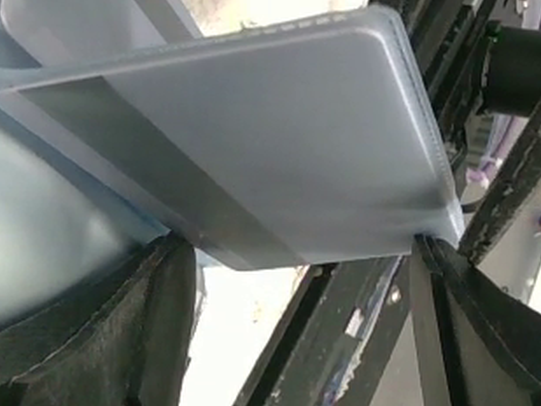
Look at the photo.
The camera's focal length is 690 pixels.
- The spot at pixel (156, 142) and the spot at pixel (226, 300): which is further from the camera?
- The spot at pixel (226, 300).
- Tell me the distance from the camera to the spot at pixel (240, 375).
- Approximately 29.2 cm.
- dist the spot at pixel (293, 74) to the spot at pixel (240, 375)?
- Approximately 22.1 cm.
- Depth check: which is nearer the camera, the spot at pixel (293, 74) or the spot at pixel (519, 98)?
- The spot at pixel (293, 74).
